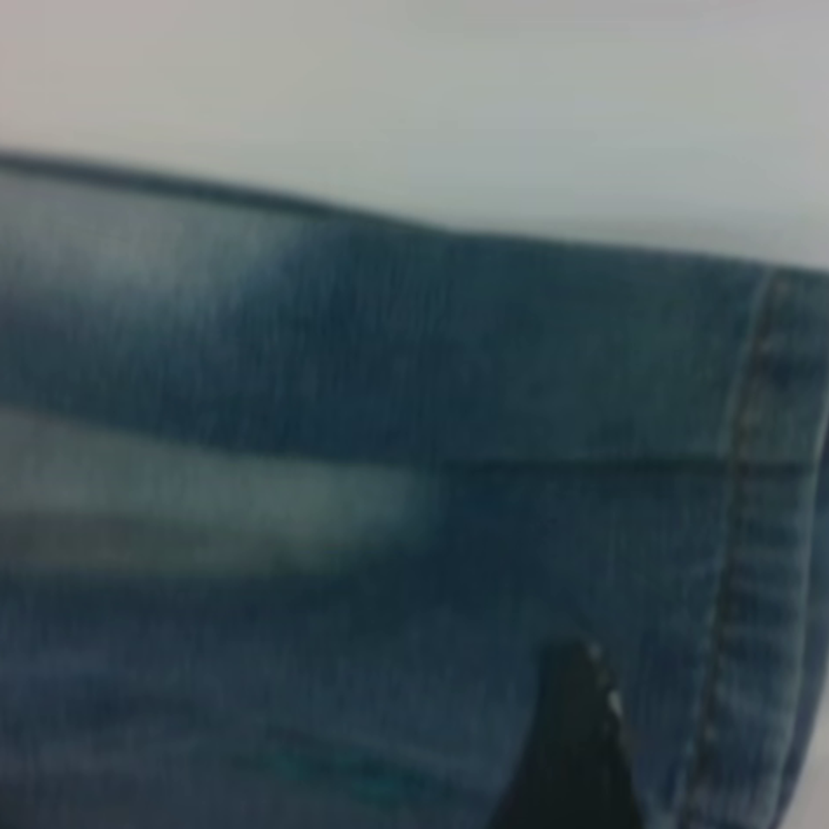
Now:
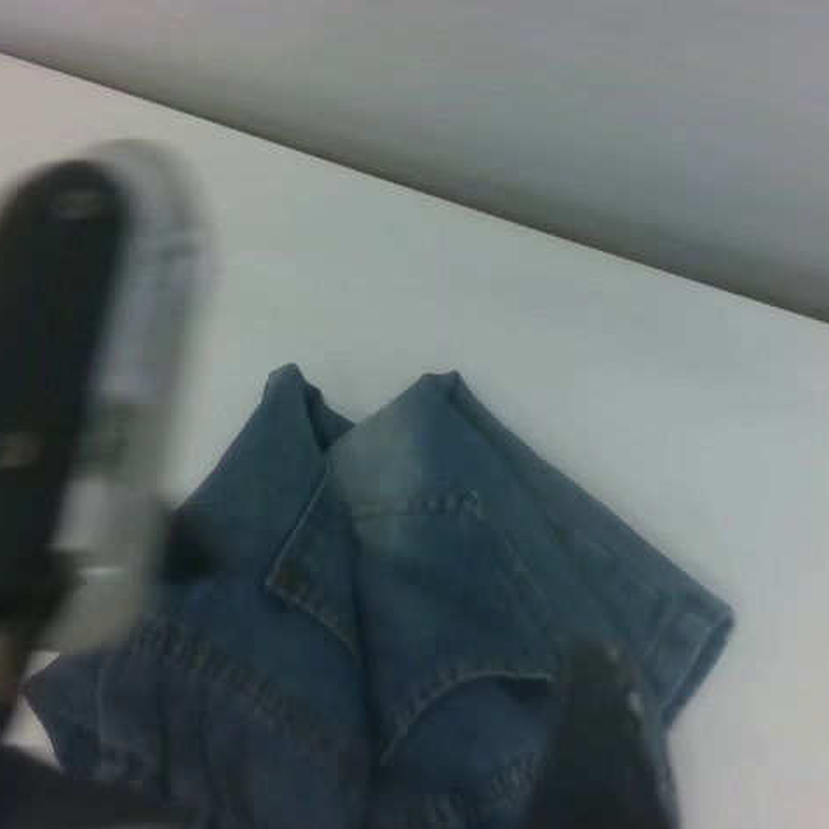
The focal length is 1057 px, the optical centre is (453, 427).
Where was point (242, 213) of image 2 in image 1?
out of view
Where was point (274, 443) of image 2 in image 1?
out of view
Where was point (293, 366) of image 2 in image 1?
out of view
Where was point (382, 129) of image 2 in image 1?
out of view
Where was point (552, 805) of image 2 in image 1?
on the gripper
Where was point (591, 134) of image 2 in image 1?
out of view
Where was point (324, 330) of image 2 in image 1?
out of view
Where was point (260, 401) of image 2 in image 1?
out of view
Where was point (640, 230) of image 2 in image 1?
out of view
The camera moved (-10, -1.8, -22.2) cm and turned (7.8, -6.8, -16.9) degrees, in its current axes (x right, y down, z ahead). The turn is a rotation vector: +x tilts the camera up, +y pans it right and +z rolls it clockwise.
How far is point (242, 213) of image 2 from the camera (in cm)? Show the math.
Same point in image 1: out of view, so can't triangulate
Depth by eye ~ 63.3 cm
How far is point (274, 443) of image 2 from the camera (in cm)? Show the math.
Same point in image 1: out of view, so can't triangulate
Depth by eye ~ 53.7 cm
